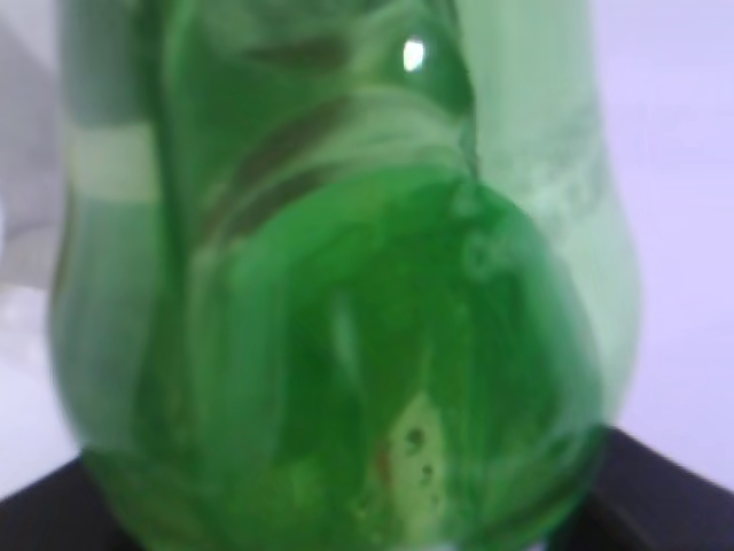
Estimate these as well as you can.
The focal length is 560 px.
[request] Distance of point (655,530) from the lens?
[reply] 5.5 cm
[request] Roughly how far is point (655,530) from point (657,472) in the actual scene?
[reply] 1.5 cm
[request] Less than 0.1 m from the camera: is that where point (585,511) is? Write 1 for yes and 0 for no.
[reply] 1
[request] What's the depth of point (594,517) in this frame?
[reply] 5.9 cm
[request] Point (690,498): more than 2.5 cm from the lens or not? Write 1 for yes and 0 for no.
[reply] 1
